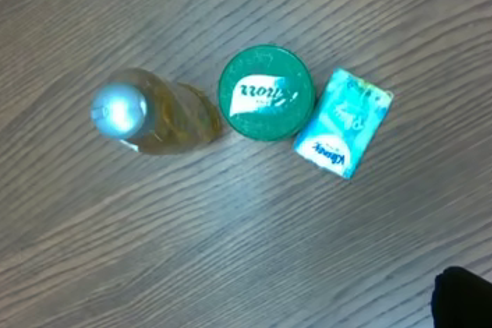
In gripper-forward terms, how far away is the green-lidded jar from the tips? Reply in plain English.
Around 8.2 inches forward.

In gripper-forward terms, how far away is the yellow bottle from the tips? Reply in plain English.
Around 5.8 inches forward.

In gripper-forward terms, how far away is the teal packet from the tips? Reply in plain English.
Around 9.4 inches forward.

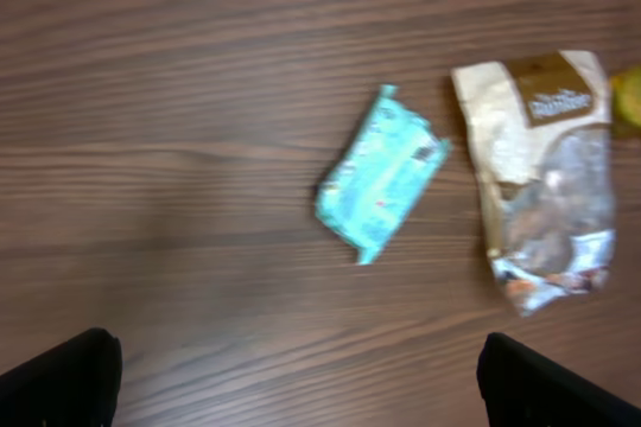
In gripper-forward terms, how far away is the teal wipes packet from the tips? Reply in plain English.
Around 8.3 inches forward.

